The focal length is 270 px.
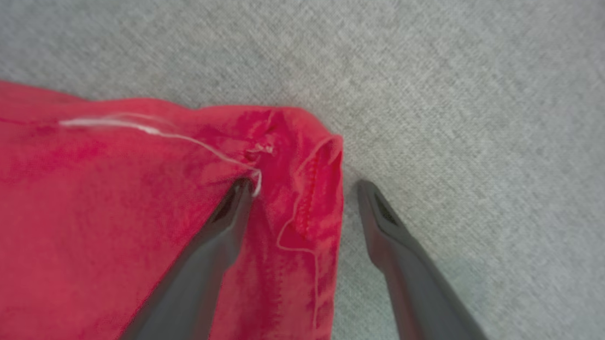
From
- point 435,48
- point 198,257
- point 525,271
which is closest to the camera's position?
point 198,257

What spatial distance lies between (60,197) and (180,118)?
46 millimetres

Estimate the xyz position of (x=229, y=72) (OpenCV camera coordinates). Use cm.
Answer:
(-2.3, -3.0, 8.1)

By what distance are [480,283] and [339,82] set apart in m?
0.100

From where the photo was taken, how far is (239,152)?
8.6 cm

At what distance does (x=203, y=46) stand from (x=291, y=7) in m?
0.029

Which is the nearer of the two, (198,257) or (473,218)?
(198,257)

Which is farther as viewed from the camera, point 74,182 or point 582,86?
point 582,86

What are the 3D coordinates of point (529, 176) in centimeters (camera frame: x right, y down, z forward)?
(8.8, 0.3, 10.5)

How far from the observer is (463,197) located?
0.102 meters

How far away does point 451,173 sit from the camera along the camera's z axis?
0.325 feet

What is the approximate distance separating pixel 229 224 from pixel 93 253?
5.1 centimetres

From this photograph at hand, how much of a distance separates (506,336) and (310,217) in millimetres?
111

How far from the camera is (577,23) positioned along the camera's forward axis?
0.317 feet

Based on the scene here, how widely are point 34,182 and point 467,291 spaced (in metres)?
0.162

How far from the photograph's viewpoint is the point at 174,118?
0.264 feet

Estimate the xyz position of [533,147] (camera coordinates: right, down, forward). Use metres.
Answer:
(0.088, -0.008, 0.103)

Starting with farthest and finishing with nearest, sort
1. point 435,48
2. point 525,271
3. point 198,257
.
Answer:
point 525,271 > point 435,48 > point 198,257

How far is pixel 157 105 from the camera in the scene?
0.080 metres

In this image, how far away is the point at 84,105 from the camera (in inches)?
2.99

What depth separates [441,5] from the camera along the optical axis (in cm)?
8.6

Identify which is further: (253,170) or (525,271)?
(525,271)

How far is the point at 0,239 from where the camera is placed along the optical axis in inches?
3.10
